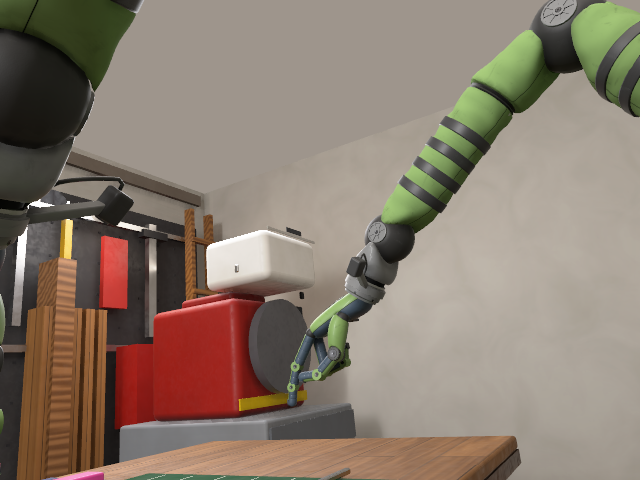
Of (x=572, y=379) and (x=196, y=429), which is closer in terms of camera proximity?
(x=196, y=429)

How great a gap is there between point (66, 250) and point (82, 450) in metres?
1.272

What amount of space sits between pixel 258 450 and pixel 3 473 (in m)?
1.825

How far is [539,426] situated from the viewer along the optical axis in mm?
2999

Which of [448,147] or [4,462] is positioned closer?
[448,147]

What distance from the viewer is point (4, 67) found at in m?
0.275

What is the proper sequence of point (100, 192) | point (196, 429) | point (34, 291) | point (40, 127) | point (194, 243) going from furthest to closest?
point (194, 243) > point (100, 192) > point (34, 291) > point (196, 429) > point (40, 127)

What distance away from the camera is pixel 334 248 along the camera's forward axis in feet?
13.106

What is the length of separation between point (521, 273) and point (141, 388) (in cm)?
263.1

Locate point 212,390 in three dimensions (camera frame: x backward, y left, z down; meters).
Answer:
(-2.743, 0.601, 0.842)

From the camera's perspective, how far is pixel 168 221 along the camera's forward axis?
13.914ft

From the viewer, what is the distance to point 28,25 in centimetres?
27.9

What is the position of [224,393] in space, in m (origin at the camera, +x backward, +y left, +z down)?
(-2.695, 0.525, 0.843)

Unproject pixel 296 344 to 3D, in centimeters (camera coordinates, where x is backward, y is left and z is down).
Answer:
(-304.3, 14.6, 64.8)

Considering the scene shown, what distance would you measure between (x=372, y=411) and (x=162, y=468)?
2140mm

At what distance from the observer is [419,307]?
11.586ft

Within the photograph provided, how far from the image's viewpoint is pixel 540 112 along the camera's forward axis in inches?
131.31

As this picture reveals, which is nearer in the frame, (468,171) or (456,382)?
(468,171)

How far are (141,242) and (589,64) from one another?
378.9cm

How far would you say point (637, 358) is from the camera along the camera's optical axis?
9.201 ft

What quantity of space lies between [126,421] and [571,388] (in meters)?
2.824

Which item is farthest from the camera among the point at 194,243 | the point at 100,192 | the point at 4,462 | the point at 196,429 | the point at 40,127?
the point at 194,243

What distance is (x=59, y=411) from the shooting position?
2.835 metres
